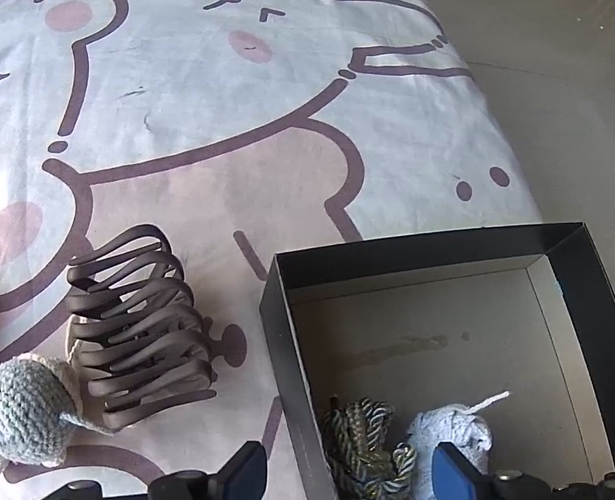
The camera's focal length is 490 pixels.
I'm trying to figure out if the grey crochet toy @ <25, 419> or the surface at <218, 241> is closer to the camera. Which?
The grey crochet toy @ <25, 419>, by the look of it.
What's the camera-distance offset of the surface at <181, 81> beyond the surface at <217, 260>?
6.6 centimetres, approximately.
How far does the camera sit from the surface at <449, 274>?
About 30.9 centimetres from the camera.
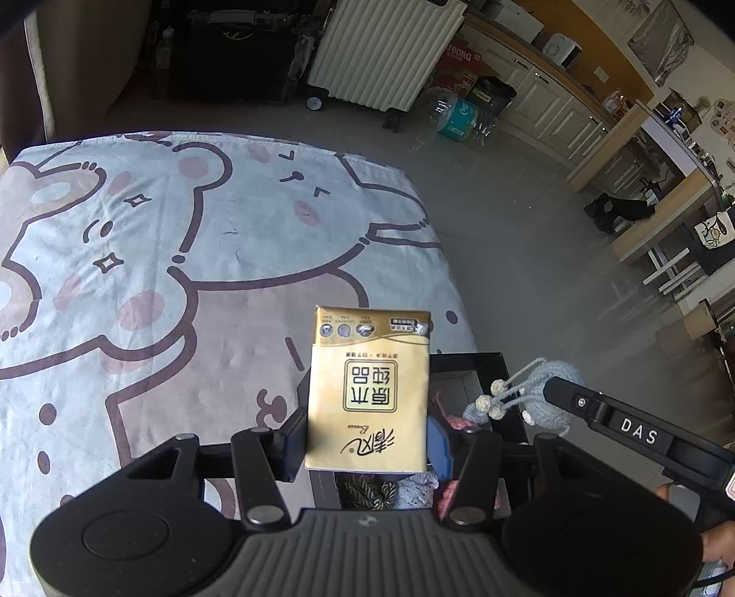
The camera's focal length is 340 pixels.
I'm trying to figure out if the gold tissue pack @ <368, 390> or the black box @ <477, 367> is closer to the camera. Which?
The gold tissue pack, by the look of it.
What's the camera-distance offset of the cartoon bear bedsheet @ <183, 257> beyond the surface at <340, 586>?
28.0 centimetres, approximately.
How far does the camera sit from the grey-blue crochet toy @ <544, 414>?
About 20.8 centimetres from the camera.
